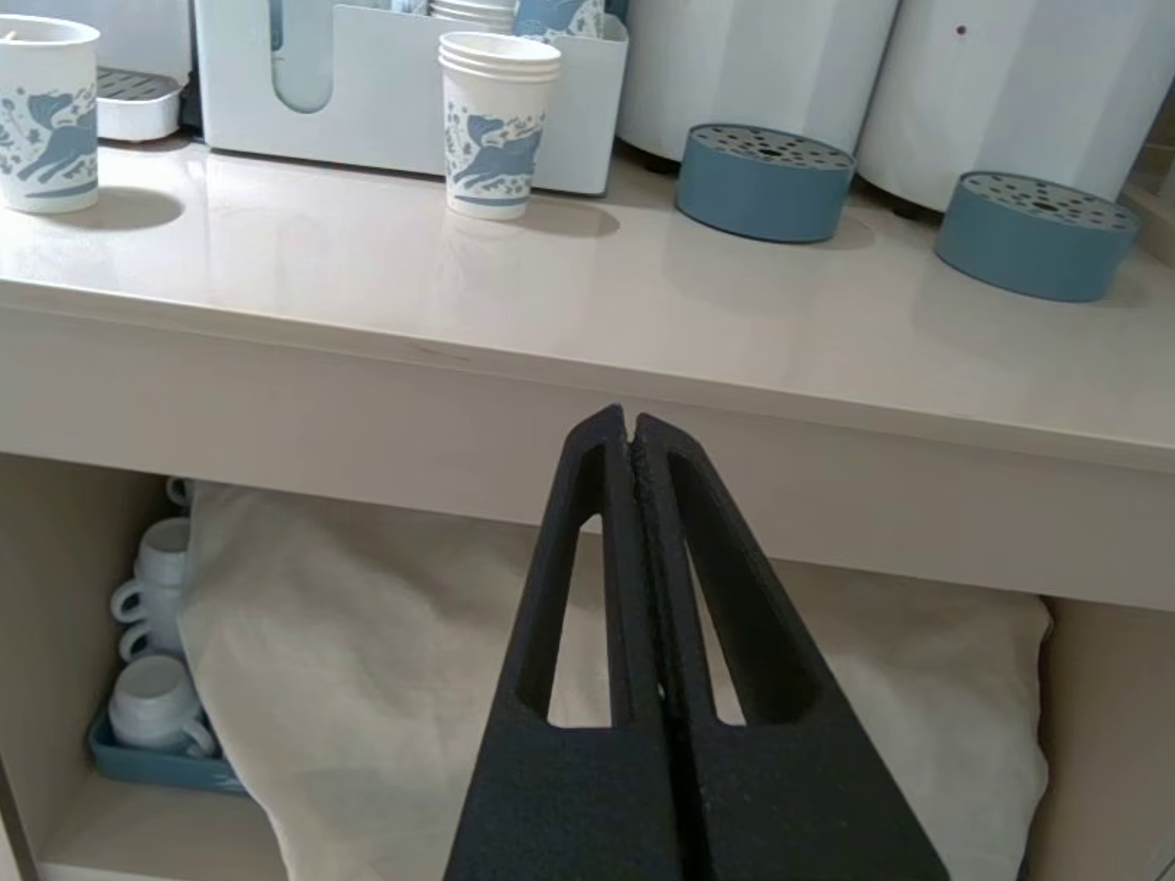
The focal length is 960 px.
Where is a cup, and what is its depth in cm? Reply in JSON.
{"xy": [25, 58], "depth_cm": 47.2}
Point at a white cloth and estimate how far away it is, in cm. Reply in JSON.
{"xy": [352, 596], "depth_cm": 75.7}
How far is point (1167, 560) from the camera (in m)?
0.507
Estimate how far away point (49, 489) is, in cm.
67.4
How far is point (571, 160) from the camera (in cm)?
65.5
